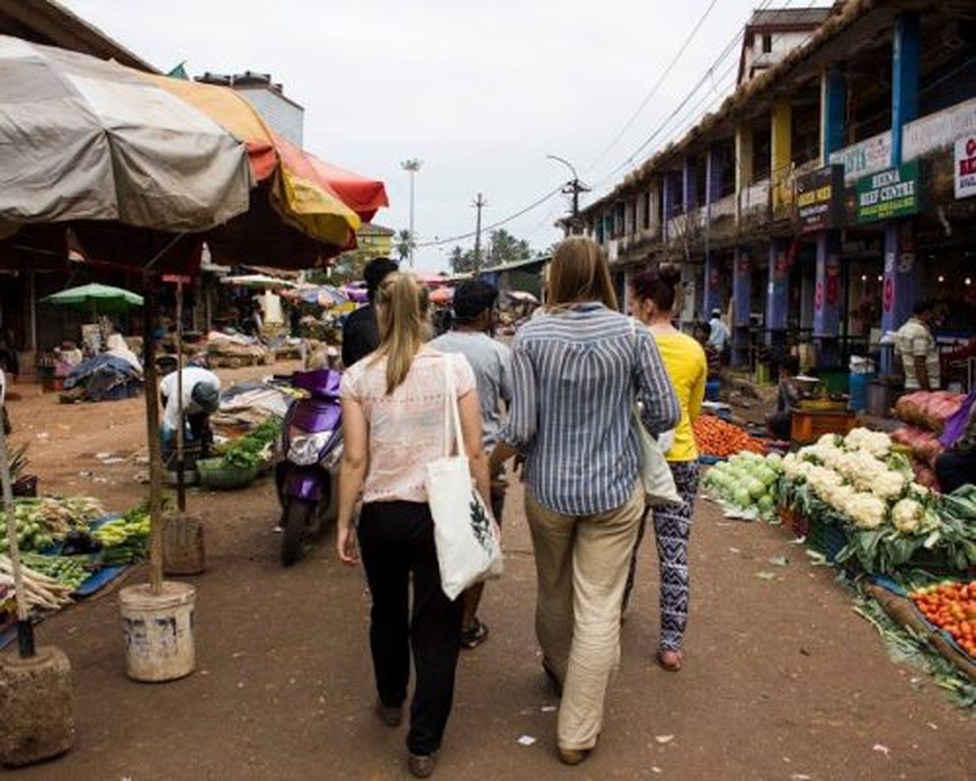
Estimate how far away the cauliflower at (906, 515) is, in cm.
584.0
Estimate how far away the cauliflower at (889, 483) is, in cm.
617.4
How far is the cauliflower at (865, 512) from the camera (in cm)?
601.2
